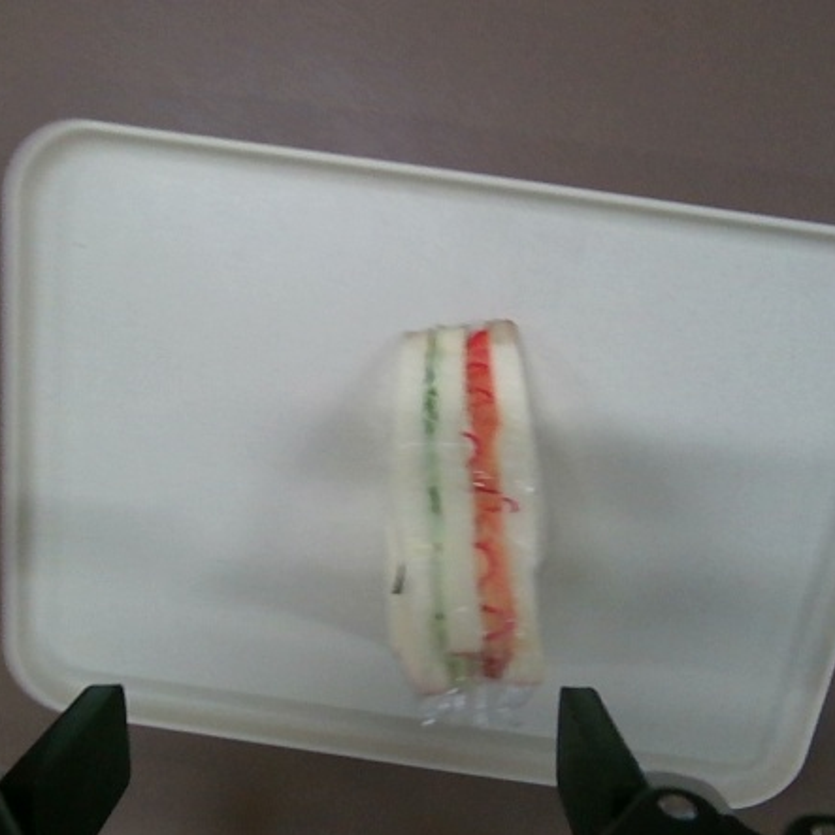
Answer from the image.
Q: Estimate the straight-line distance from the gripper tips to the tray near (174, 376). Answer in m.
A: 0.199 metres.
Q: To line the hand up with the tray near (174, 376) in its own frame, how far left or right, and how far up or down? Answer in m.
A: Left by 0.086 metres / up by 0.063 metres.
